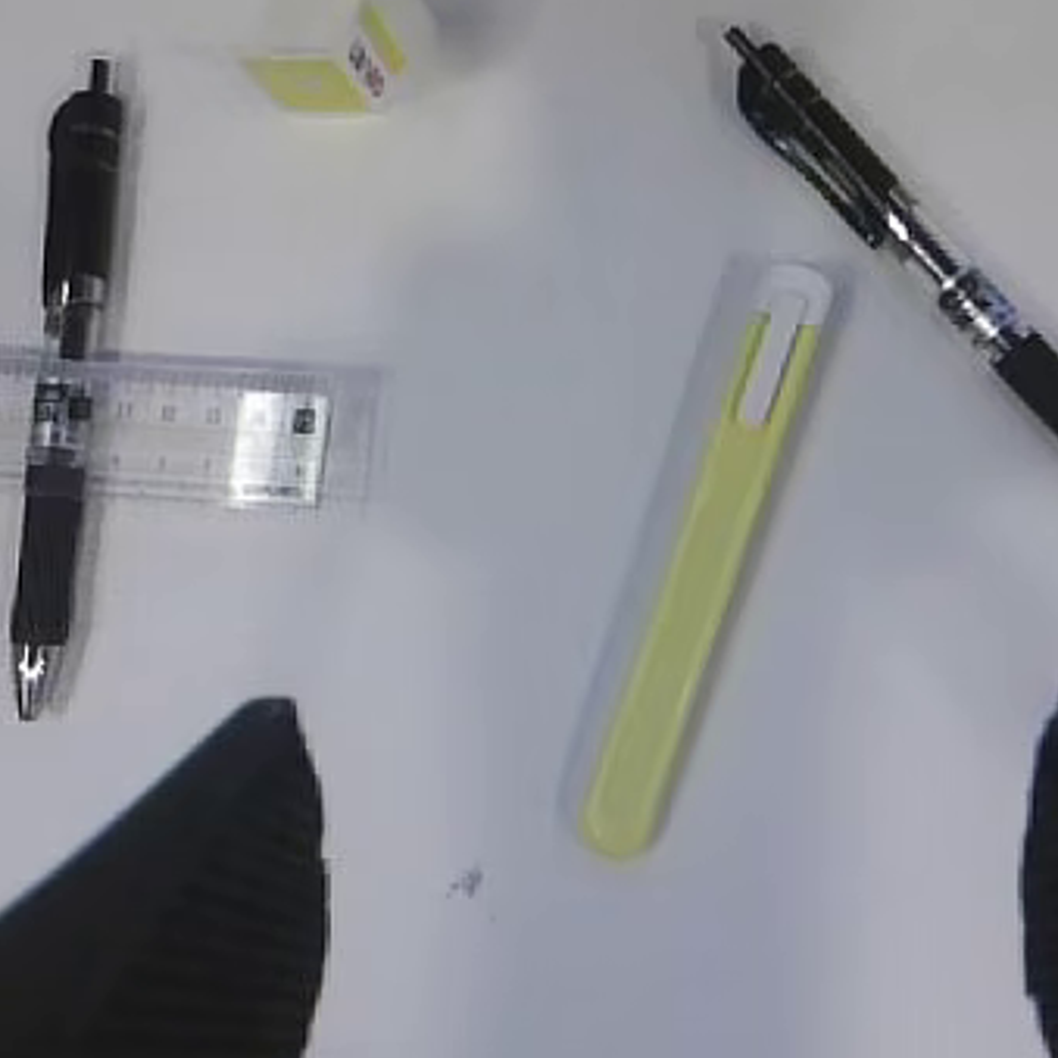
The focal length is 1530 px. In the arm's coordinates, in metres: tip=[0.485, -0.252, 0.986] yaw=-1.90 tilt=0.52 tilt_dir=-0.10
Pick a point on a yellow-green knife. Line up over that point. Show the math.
Yellow-green knife: at (703, 550)
Where the gripper would land: (765, 610)
Offset right in the picture ≈ -0.012 m
Offset up in the picture ≈ 0.013 m
Picture right, in the arm's axes = (cos(yaw), sin(yaw)) = (cos(-1.90), sin(-1.90)) = (-0.323, -0.946)
Picture up, in the arm's axes = (-sin(yaw), cos(yaw)) = (0.946, -0.323)
Move = offset right * picture right + offset up * picture up = -0.012 * (-0.323, -0.946) + 0.013 * (0.946, -0.323) = (0.016, 0.007) m
Goal = tip + move = (0.485, -0.252) + (0.016, 0.007) = (0.501, -0.245) m
Length of the move = sqrt(0.016^2 + 0.007^2) = 0.017 m
Lined up before the move (within 0.02 m)? 0.017 < 0.02, so yes
